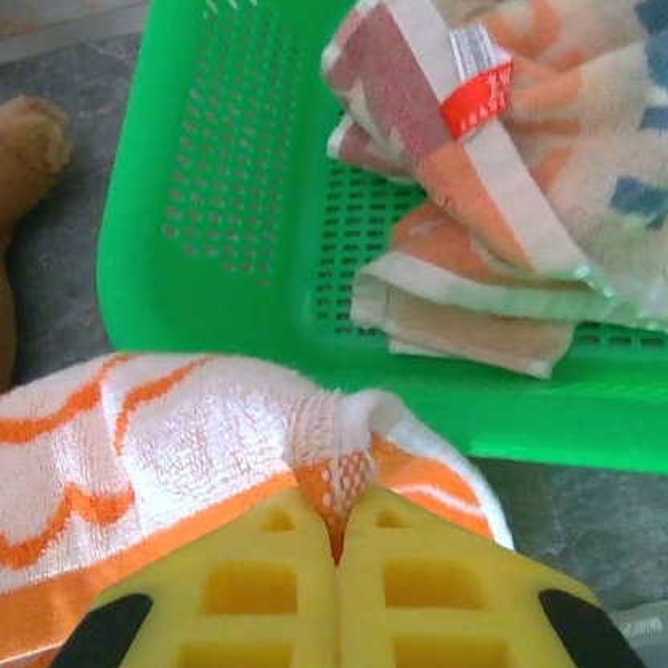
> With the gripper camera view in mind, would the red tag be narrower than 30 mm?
Yes
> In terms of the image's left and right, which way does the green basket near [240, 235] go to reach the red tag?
Right
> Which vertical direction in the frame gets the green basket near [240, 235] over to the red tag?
Up
